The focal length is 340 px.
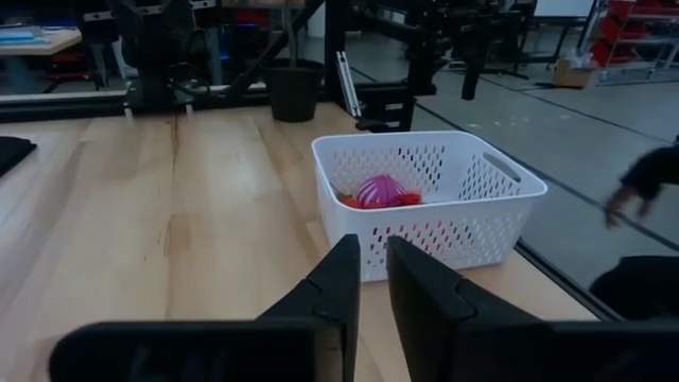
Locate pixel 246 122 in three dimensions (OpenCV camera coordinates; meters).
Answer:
(-0.181, -0.137, 0.652)

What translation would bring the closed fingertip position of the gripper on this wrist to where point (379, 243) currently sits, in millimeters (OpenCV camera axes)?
(20, 20, 167)

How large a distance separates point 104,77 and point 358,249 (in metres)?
4.546

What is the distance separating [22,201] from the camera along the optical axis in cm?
39.6

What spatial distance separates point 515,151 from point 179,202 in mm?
2580

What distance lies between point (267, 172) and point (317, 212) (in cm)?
12.1

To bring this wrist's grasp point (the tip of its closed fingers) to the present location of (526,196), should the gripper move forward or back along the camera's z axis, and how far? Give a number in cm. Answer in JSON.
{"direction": "forward", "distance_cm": 16.6}

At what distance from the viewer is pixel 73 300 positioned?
278 mm

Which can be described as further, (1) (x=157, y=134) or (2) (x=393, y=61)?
(2) (x=393, y=61)

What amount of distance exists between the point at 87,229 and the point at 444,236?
36.0cm

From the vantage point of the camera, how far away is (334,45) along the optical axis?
743 millimetres

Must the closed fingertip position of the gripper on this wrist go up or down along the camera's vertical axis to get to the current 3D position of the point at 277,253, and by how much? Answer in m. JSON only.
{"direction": "down", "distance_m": 0.039}

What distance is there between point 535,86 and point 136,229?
474.1 centimetres

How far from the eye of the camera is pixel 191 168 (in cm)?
48.5

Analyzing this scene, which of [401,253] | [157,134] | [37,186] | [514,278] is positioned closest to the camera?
[401,253]

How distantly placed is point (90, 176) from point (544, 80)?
4959 mm

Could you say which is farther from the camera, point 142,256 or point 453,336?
point 142,256

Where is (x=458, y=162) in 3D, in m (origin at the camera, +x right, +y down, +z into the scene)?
(0.143, -0.039, 0.420)

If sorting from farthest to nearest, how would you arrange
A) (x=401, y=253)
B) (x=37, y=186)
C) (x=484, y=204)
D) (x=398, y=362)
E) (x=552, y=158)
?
(x=552, y=158), (x=37, y=186), (x=484, y=204), (x=398, y=362), (x=401, y=253)

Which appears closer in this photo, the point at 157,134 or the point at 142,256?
the point at 142,256

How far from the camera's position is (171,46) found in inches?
24.95

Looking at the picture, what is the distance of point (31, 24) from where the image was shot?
6.382ft

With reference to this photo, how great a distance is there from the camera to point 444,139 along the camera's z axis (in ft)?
1.349

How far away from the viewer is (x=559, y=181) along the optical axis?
6.993ft

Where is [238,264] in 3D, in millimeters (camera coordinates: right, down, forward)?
(-98, 67, 325)

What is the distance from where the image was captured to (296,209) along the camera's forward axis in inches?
16.06

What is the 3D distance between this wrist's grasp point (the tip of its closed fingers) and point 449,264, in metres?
0.220
